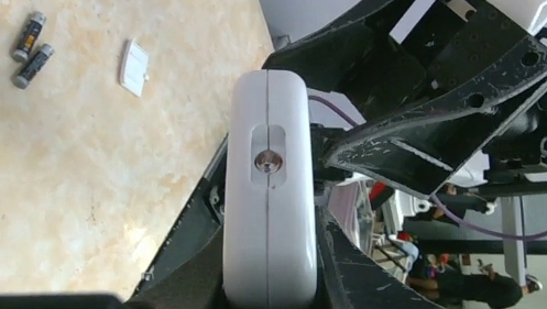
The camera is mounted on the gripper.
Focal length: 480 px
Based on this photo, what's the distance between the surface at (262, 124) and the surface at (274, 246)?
Roughly 2.6 centimeters
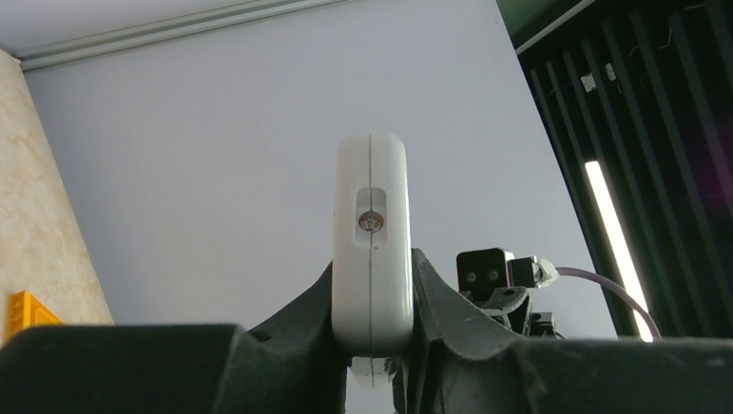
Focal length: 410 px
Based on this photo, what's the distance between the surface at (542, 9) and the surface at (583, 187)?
Roughly 108.0 centimeters
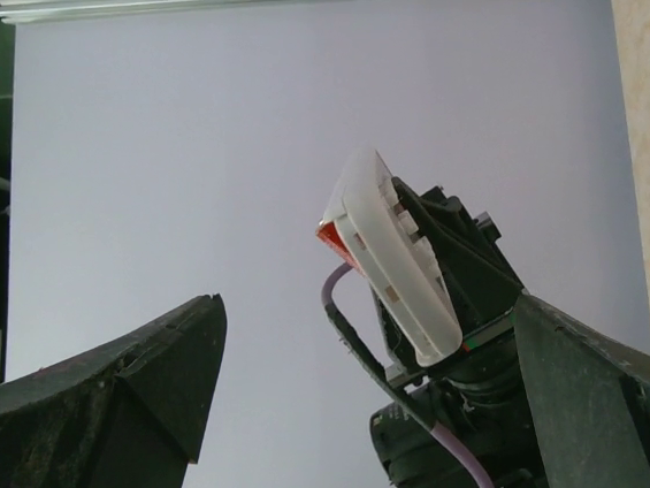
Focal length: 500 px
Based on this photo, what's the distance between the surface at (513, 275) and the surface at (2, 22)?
Roughly 93.0 centimeters
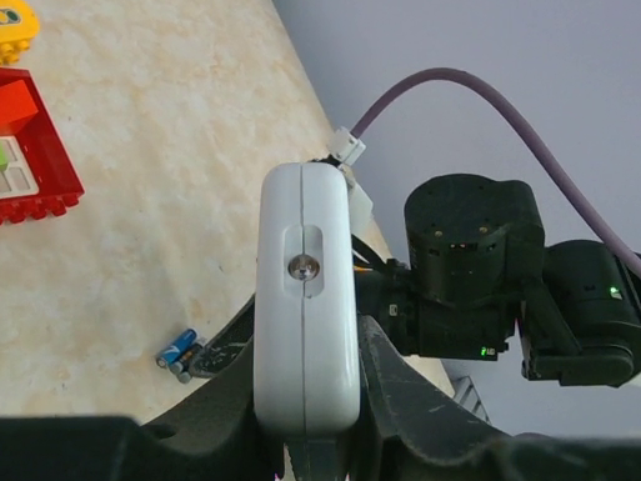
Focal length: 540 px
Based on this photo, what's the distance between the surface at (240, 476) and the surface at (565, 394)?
Roughly 85.8 centimeters
